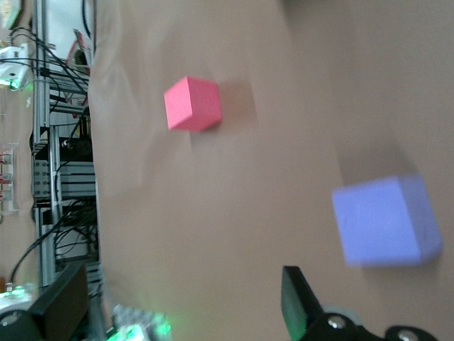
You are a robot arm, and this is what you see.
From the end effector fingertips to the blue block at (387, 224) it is 17.8 centimetres.
